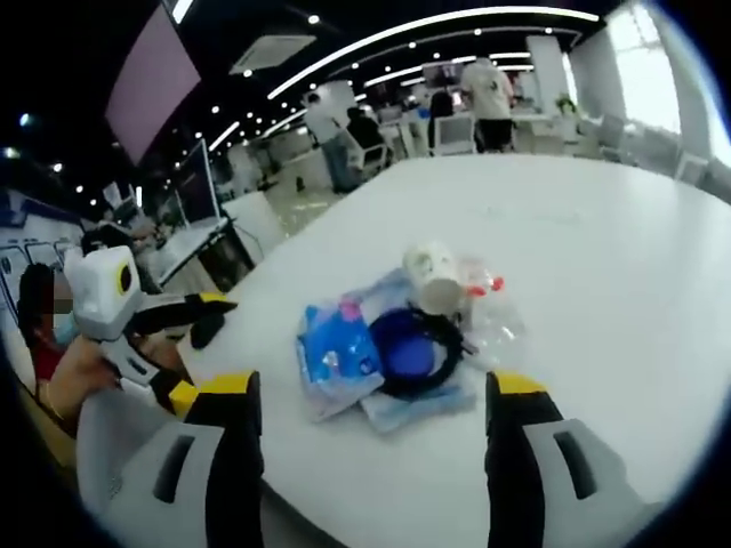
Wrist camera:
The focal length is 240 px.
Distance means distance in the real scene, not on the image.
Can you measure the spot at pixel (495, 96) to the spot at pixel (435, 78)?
39.6 inches
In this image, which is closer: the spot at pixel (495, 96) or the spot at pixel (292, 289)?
the spot at pixel (292, 289)
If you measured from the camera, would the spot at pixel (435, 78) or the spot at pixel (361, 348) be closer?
the spot at pixel (361, 348)
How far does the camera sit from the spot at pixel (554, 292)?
10.0 inches
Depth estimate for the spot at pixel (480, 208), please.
19.5 inches
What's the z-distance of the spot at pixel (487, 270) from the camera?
10.2 inches
